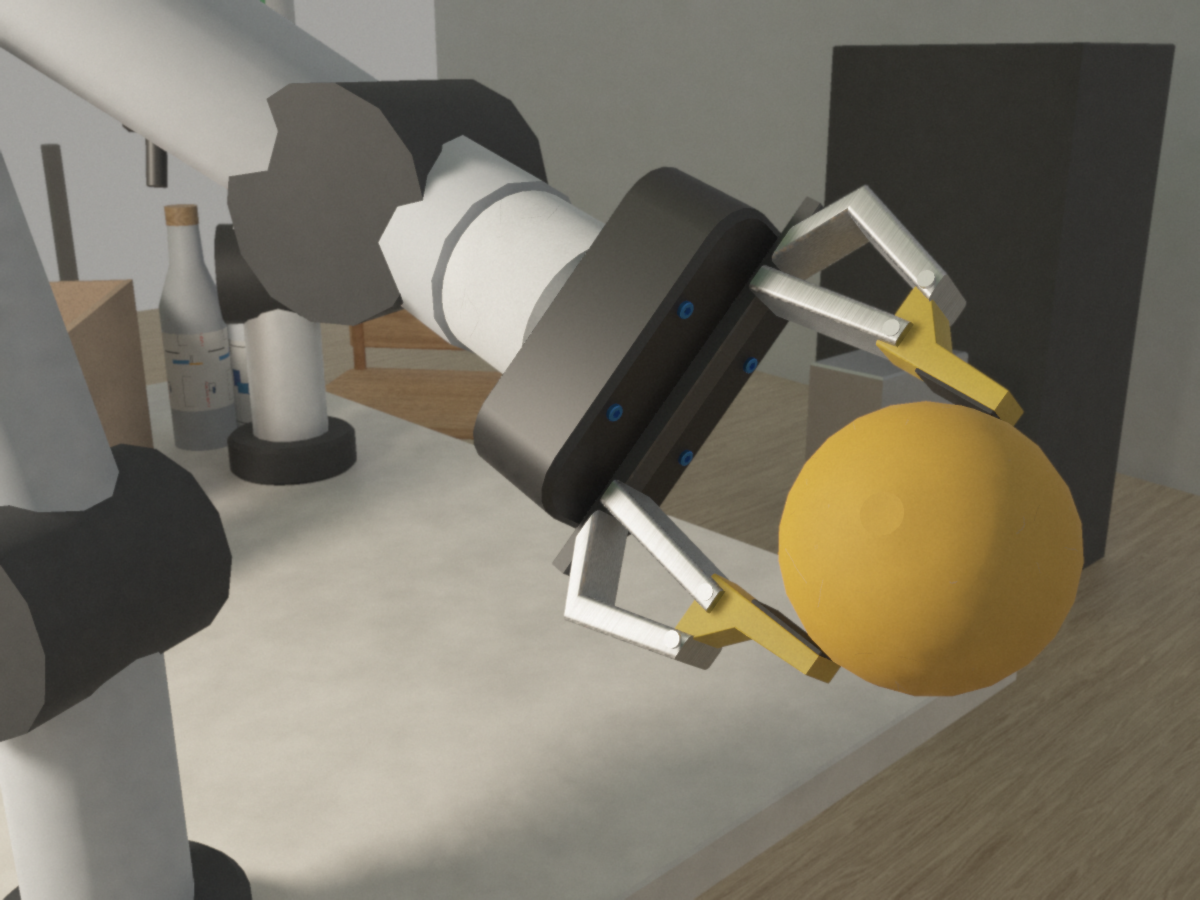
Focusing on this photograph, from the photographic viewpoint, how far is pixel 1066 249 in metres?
2.333

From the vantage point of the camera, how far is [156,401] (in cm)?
132.4

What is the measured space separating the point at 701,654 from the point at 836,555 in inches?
2.57

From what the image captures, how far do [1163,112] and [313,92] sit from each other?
253.4 cm

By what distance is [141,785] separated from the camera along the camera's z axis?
44.0cm

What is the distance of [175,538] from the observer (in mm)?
431

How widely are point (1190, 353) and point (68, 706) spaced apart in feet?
10.790

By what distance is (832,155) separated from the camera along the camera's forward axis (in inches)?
104.14

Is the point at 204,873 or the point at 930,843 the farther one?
the point at 930,843

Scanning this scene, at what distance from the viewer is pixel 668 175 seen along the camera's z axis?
1.111 feet

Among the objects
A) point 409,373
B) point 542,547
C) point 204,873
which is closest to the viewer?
point 204,873

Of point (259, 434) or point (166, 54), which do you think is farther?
point (259, 434)

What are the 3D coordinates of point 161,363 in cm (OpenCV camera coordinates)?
(-171.8, -33.9, 466.8)

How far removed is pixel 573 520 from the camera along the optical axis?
34.0cm

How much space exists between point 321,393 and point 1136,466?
2.879 metres

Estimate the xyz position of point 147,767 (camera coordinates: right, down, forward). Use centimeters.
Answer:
(-16.7, 11.7, 44.1)

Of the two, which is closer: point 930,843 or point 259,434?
point 259,434

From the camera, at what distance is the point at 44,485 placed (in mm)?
402

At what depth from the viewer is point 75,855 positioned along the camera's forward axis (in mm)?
433

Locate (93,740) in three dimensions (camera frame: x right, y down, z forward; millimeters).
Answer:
(-180, 103, 423)

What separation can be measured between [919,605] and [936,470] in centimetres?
2.9

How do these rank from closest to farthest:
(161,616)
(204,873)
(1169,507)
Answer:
(161,616), (204,873), (1169,507)

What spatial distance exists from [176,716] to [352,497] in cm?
36.3
